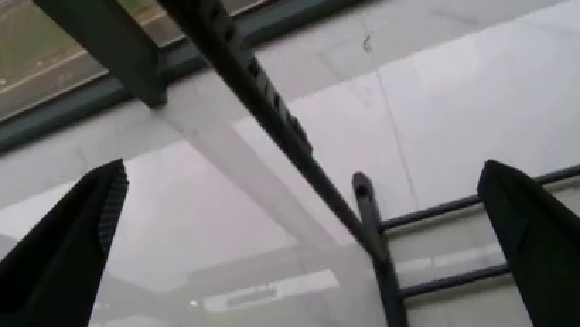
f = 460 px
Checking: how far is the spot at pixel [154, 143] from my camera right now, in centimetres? It's about 126.3 centimetres away.
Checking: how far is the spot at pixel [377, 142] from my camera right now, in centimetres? It's about 105.6 centimetres away.
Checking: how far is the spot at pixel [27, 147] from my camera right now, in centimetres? It's about 140.4 centimetres away.
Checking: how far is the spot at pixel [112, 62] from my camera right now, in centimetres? It's about 113.2 centimetres away.
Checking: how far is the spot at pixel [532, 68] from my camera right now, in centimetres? It's about 99.6 centimetres away.
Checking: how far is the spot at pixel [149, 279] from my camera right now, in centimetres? It's about 109.6 centimetres away.
